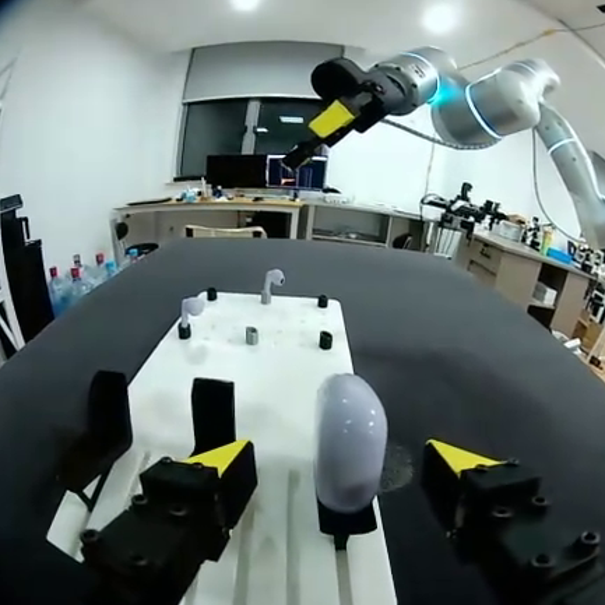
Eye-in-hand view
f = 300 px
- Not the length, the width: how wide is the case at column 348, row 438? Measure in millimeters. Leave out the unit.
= 23
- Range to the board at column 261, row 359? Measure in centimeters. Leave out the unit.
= 21.5
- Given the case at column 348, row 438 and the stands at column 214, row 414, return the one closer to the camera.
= case
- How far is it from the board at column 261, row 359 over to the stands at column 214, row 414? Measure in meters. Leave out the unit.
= 0.092
